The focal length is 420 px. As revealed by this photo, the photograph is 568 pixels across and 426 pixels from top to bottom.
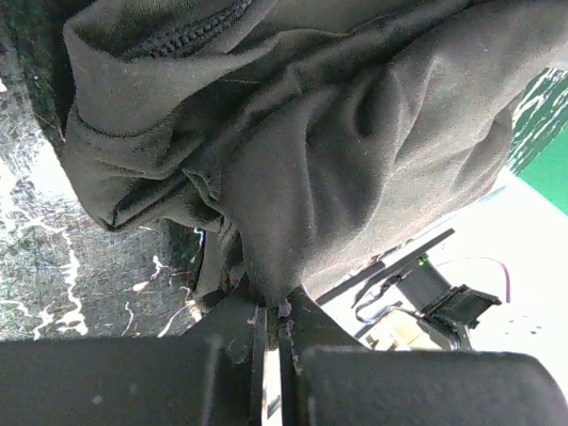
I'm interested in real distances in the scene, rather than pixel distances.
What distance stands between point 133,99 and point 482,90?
122 mm

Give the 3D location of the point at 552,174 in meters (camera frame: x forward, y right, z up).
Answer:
(0.631, 0.408, 0.058)

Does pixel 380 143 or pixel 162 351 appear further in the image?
pixel 380 143

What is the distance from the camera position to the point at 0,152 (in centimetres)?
10.2

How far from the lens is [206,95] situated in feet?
0.383

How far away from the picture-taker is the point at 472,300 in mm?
543

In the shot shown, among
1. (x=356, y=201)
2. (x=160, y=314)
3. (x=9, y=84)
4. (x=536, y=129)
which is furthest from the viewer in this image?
(x=536, y=129)

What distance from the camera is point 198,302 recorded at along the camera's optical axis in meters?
0.250

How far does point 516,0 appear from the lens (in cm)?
15.2

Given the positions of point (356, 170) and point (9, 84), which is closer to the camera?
point (9, 84)

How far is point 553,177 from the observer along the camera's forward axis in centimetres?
63.2

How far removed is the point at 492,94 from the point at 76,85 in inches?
5.45

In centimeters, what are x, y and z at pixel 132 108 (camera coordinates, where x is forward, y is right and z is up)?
(9.2, -3.4, 2.3)

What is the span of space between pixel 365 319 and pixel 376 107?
1.797 feet

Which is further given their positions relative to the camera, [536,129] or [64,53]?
[536,129]

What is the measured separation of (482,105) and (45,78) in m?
0.141

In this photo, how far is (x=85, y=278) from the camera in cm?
16.3

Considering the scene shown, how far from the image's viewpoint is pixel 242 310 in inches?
3.49

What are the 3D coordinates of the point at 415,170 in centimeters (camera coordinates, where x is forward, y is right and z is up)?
(16.8, 5.3, 1.7)

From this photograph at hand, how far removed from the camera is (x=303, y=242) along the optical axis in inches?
4.14

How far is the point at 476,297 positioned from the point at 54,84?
0.563 metres

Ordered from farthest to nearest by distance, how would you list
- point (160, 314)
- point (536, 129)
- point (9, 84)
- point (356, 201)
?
point (536, 129) → point (160, 314) → point (356, 201) → point (9, 84)

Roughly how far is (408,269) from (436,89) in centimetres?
47.6
